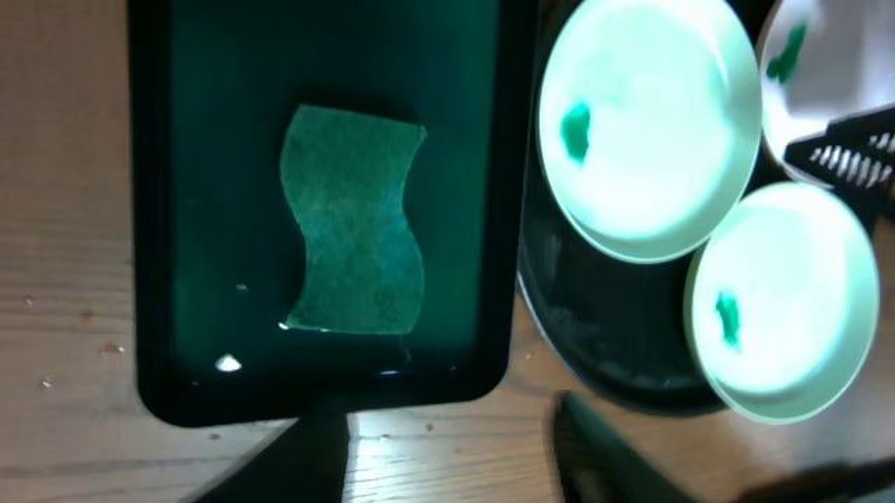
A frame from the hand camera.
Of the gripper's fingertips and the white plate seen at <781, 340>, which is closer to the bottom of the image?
the gripper's fingertips
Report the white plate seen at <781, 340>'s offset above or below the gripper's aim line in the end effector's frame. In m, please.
0.158 down
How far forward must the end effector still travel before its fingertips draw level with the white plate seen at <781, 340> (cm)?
23.3
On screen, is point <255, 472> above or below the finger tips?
below
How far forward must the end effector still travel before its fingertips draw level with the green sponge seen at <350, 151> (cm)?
15.3
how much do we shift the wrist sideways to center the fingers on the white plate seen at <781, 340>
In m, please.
0.274 to the right
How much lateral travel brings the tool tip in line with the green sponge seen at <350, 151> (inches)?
2.0 to the left
